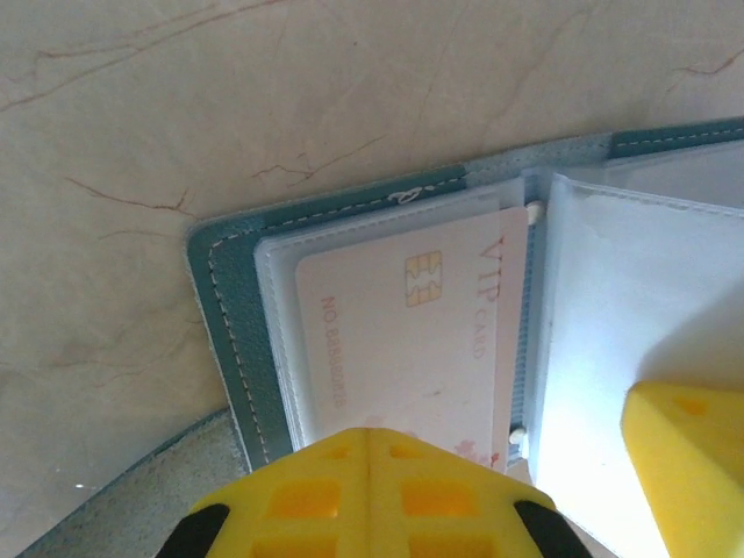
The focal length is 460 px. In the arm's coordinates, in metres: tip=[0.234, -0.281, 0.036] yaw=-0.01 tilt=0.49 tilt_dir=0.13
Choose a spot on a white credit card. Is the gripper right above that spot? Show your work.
White credit card: at (399, 308)
Spot straight below the gripper: (347, 423)
Offset right in the image ≈ 0.012 m
Offset up in the image ≈ 0.026 m
Image right, in the arm's axes = (cos(yaw), sin(yaw)) = (cos(-0.01), sin(-0.01)) = (1.000, -0.010)
Image up, in the arm's axes = (-sin(yaw), cos(yaw)) = (0.010, 1.000)
Move = offset right × image right + offset up × image up = 0.012 × (1.000, -0.010) + 0.026 × (0.010, 1.000) = (0.012, 0.026) m
Target = tip + move = (0.234, -0.281) + (0.012, 0.026) = (0.246, -0.255) m
Length of the move = √(0.012² + 0.026²) = 0.029 m
Lined up (within 0.02 m)? 0.029 ≥ 0.02, so no
